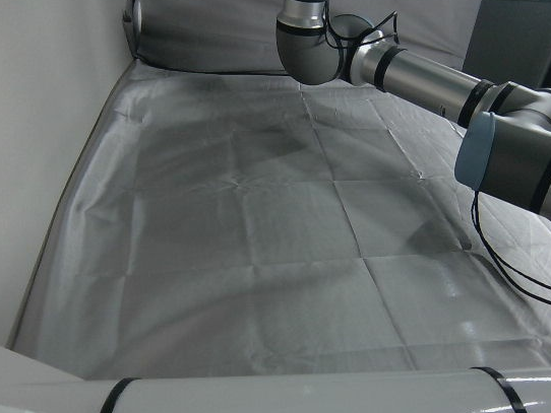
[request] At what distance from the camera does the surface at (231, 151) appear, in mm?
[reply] about 938 millimeters
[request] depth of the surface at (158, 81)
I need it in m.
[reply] about 1.139 meters
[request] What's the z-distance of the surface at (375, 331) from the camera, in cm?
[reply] about 61.8 centimeters
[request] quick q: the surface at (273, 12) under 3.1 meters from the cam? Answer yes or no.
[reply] yes
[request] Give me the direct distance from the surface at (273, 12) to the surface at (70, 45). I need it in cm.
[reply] about 63.6 centimeters
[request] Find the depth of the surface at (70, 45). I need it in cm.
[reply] about 78.4 centimeters
